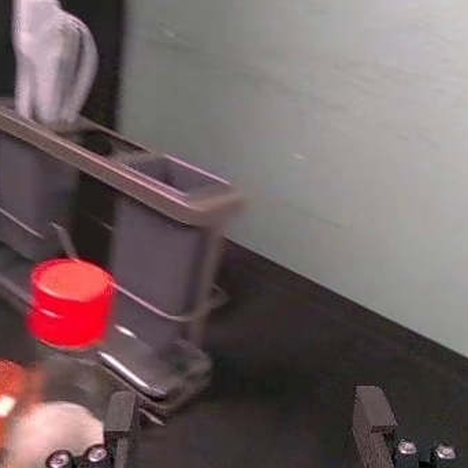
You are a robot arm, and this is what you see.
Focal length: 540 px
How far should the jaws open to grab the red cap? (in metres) 0.029
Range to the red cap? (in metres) 0.198
